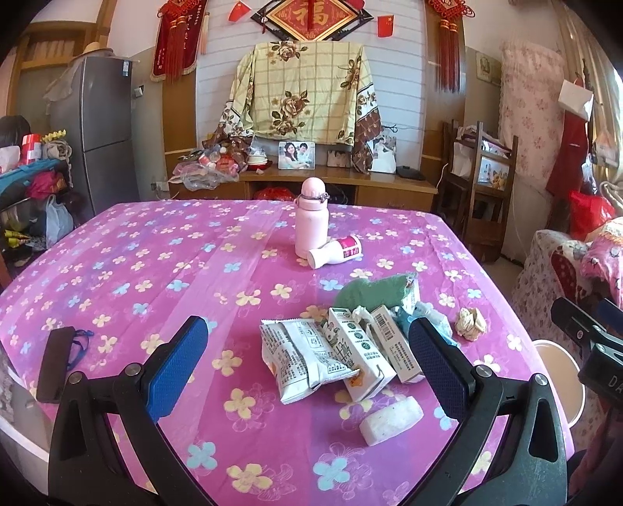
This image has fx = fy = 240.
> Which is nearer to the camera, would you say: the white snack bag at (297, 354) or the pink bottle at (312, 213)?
Weighing the white snack bag at (297, 354) against the pink bottle at (312, 213) for camera distance, the nearer is the white snack bag.
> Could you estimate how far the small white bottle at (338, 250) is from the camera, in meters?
The small white bottle at (338, 250) lies at roughly 0.472 m from the camera.
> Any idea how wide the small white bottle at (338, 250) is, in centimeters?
The small white bottle at (338, 250) is approximately 4.7 cm in width.
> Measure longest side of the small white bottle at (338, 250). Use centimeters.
The true length of the small white bottle at (338, 250), not its pixel size, is 11.5 cm.
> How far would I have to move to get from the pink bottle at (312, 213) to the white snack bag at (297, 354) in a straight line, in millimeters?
The direct distance between the pink bottle at (312, 213) and the white snack bag at (297, 354) works out to 288 mm.
